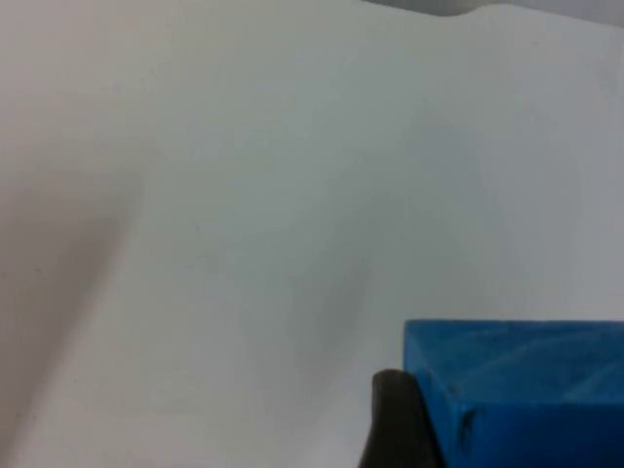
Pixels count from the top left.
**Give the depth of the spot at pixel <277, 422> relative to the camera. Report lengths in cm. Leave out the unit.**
39.8

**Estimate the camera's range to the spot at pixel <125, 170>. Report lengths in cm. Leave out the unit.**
47.7

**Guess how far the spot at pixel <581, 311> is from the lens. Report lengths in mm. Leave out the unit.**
420

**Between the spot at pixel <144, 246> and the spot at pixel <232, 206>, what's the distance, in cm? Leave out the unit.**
7.3

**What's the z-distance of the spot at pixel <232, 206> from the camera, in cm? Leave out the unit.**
46.2

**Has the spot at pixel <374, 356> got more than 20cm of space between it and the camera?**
Yes.

